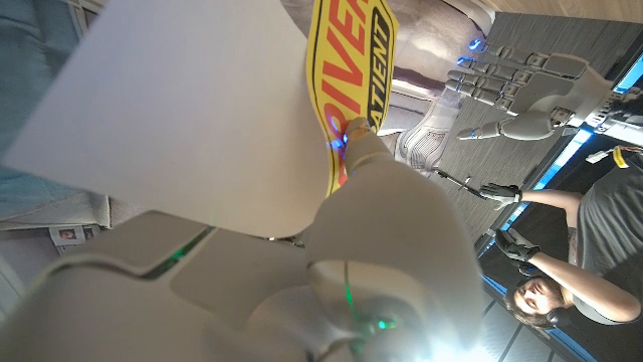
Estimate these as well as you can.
Which is more close to camera, the person at (577, 255) or the point at (310, 17)?
Comparing how far the person at (577, 255) and the point at (310, 17) are from the camera, the nearer is the point at (310, 17).

Which is closer: the point at (70, 53), the point at (572, 197)?
Comparing the point at (70, 53) with the point at (572, 197), the nearer to the camera is the point at (70, 53).

Estimate how far from the lens the point at (456, 192) is.
The depth of the point at (456, 192) is 79.4 inches.

Distance from camera: which is greater, the point at (500, 139) or the point at (390, 135)?
Looking at the point at (500, 139) and the point at (390, 135), the one further back is the point at (500, 139).

If you stretched a string from the person at (577, 255) straight to the point at (70, 53), how long would it be?
Taking depth into account, the person at (577, 255) and the point at (70, 53) are 76.3 inches apart.

